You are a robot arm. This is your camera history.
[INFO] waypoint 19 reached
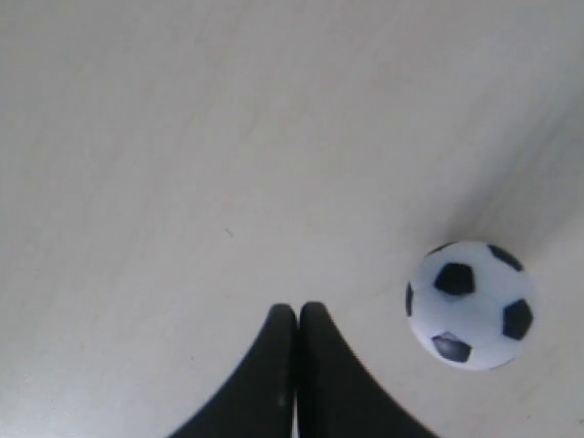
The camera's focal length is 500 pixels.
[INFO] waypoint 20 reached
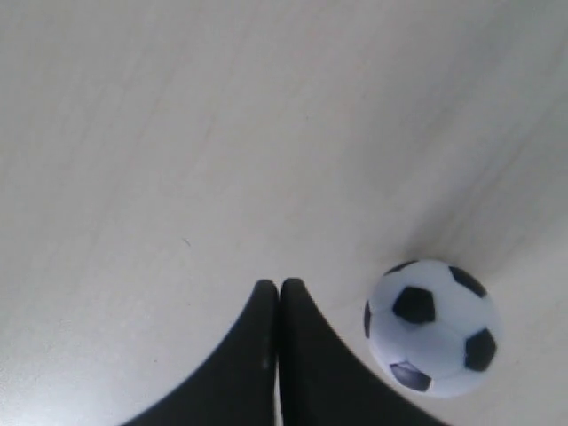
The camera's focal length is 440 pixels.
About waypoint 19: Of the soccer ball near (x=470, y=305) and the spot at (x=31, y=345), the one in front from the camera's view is the soccer ball near (x=470, y=305).
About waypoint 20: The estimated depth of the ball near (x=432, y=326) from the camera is 0.105 meters.
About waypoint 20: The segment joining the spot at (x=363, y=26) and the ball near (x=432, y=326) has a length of 0.075 meters.
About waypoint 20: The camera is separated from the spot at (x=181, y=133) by 0.128 meters.
